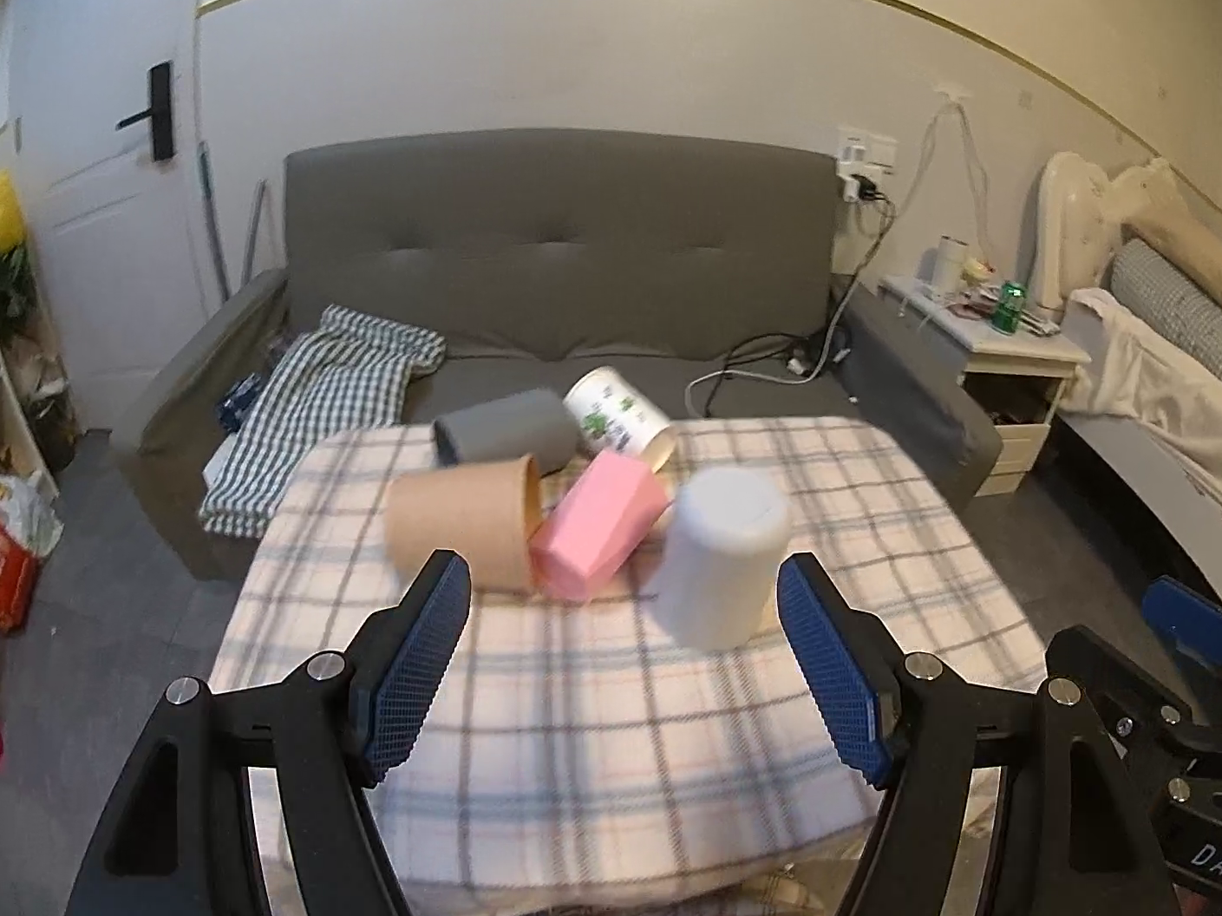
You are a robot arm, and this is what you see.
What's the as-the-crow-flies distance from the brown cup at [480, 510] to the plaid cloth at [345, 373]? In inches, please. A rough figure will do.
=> approx. 27 in
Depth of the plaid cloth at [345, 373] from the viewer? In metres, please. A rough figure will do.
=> approx. 0.83 m
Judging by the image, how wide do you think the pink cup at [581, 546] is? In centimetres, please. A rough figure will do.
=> approx. 6 cm
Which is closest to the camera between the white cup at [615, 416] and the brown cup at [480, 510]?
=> the brown cup
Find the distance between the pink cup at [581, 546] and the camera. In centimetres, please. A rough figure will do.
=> approx. 32 cm
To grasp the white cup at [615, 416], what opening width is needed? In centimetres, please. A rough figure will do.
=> approx. 6 cm
